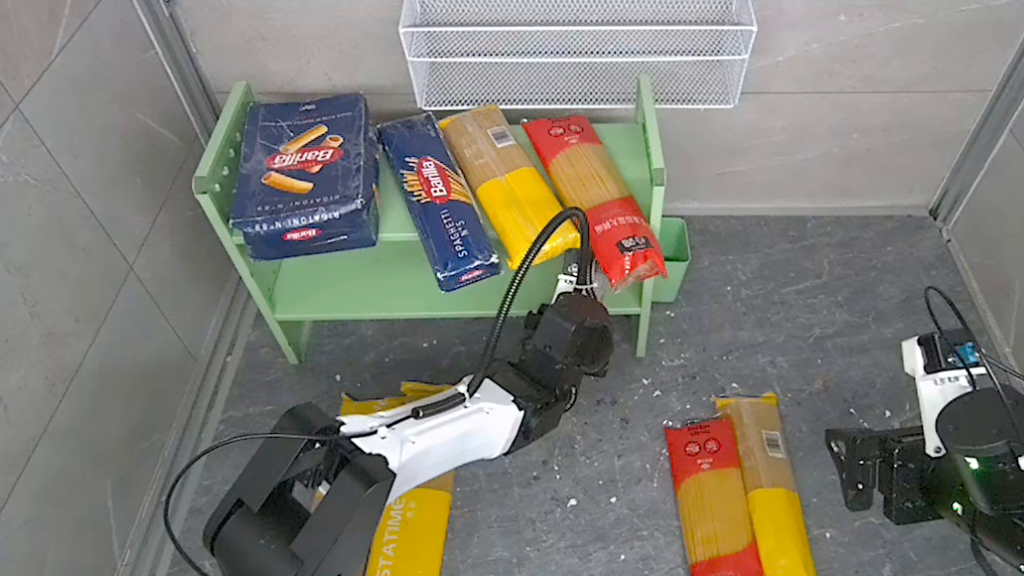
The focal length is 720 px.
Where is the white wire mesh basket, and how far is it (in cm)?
(458, 55), 95.2 cm
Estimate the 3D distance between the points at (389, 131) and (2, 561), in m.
0.596
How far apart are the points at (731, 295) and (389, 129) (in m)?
0.565
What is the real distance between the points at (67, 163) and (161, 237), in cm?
20.0
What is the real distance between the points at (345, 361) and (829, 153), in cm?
82.6
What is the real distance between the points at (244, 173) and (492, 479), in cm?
47.7
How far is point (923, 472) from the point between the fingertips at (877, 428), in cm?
10.4
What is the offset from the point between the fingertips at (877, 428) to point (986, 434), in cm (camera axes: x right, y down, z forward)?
-2.6, -4.1, -21.4
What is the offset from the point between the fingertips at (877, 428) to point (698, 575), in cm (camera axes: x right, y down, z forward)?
-12.6, 21.0, 19.0
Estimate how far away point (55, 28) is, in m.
0.795
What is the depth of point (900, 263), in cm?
116.7
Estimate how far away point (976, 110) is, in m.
1.107
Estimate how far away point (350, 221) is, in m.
0.774
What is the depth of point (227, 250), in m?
0.839
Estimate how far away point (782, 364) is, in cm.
104.5
